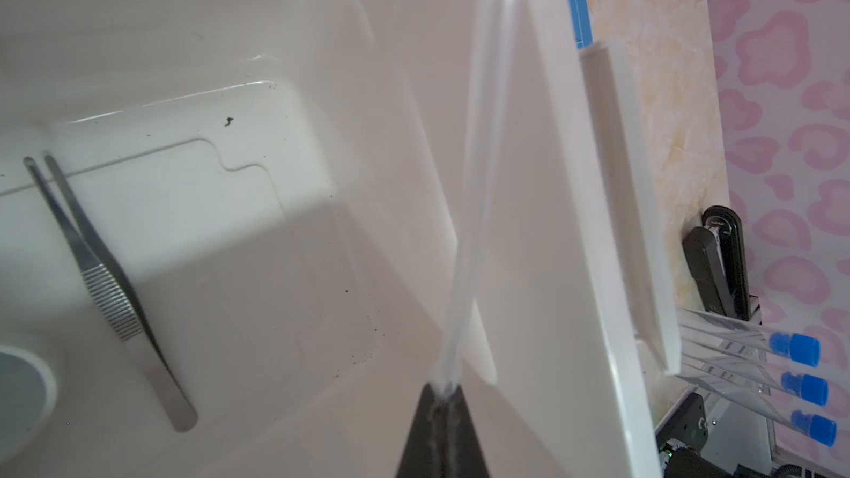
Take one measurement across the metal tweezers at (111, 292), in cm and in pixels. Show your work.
True size ≈ 14.2 cm
Edge pixels: (34, 160), (191, 427)
Apparent size = sqrt((191 - 34)^2 + (427 - 160)^2) = 310 px
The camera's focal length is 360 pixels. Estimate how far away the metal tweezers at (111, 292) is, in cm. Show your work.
Depth = focal length * true size / apparent size = 360 * 14.2 / 310 = 16.5 cm
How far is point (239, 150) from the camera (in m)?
0.199
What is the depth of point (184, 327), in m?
0.189
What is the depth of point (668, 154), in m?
0.428
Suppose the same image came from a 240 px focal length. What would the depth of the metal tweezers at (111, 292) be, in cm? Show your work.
Depth = focal length * true size / apparent size = 240 * 14.2 / 310 = 11.0 cm
